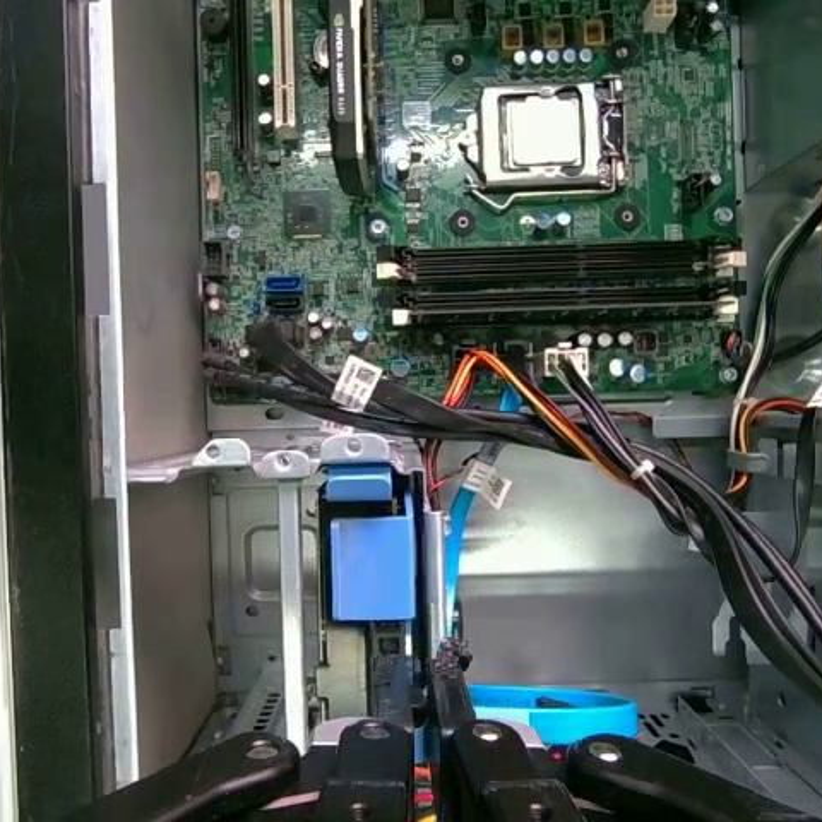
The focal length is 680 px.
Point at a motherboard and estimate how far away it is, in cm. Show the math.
Pixel: (442, 178)
Endpoints: (202, 197), (735, 197)
Size in pixels = 735 - 202 = 533 px
Real size ~ 24.4 cm
Depth = focal length * real size / size in pixels = 680 * 24.4 / 533 = 31.1 cm
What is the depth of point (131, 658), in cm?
16.6
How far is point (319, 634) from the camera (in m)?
0.179
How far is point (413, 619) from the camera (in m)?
0.180
